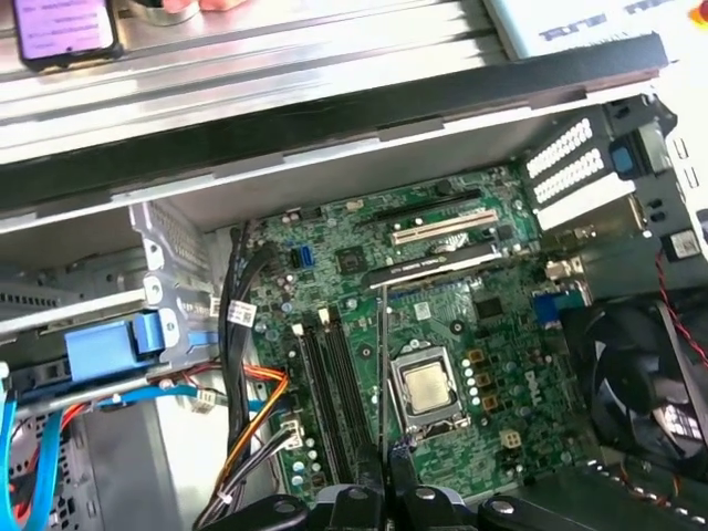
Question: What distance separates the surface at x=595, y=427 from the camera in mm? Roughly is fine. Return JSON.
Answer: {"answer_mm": 289}

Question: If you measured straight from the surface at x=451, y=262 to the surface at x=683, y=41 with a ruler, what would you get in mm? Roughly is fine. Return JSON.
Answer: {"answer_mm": 315}

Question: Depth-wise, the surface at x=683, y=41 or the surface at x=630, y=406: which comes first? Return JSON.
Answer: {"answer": "surface at x=630, y=406"}

